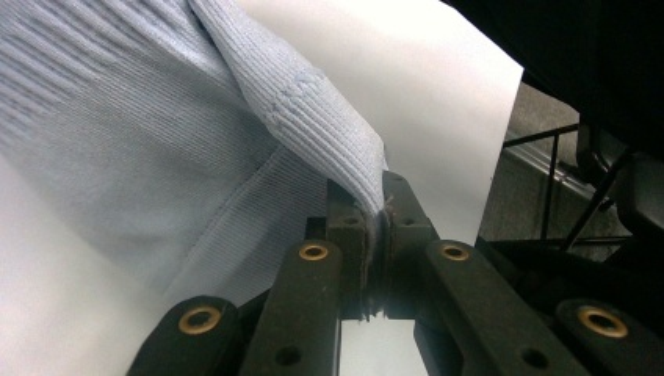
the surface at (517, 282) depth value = 31 cm.
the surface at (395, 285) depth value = 8 cm.
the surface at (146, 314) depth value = 17 cm.
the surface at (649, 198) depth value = 28 cm.
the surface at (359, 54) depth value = 31 cm.
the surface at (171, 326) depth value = 6 cm.
